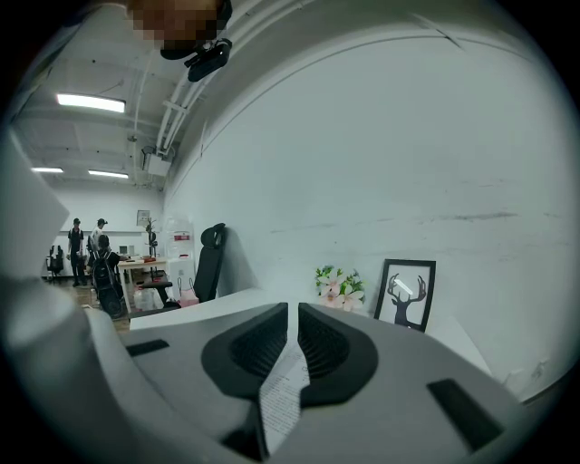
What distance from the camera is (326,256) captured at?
1.672ft

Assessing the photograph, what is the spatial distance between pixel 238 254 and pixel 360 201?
74.2cm

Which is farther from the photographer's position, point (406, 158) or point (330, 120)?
point (330, 120)

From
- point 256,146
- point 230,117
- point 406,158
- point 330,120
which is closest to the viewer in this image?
point 406,158

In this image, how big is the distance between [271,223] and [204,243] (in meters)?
0.65

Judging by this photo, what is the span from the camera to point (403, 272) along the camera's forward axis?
326mm

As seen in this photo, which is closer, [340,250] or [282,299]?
[340,250]

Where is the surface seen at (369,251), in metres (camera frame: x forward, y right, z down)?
(0.421, 0.258, 0.056)

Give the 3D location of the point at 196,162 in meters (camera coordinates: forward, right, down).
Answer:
(1.517, -1.310, -0.985)

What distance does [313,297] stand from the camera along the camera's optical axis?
53.3 cm

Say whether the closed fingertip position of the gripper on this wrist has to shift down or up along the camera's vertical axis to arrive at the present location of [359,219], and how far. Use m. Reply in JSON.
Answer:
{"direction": "up", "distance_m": 0.104}

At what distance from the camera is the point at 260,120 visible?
2.530ft

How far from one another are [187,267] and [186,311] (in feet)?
4.04

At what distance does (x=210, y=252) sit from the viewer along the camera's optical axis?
0.82 meters

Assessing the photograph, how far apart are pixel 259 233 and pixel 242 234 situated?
162mm

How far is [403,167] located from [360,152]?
0.17 m

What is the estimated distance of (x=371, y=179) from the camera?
0.42m

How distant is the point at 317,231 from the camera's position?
1.752 ft

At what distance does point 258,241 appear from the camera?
2.395 ft

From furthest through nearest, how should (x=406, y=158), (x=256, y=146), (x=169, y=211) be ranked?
1. (x=169, y=211)
2. (x=256, y=146)
3. (x=406, y=158)

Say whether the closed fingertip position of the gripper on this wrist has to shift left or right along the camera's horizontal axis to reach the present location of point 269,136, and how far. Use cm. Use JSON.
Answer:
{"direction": "left", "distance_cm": 12.7}

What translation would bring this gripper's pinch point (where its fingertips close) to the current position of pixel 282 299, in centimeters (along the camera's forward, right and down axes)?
(49.5, -3.9, 25.0)

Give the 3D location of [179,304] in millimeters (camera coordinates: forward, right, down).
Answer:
(662, -706, 437)

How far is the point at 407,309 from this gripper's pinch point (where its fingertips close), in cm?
39.4

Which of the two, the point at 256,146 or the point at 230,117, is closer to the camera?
the point at 256,146

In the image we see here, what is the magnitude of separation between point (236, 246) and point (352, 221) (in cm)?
70.6

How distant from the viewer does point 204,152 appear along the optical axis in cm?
136.4
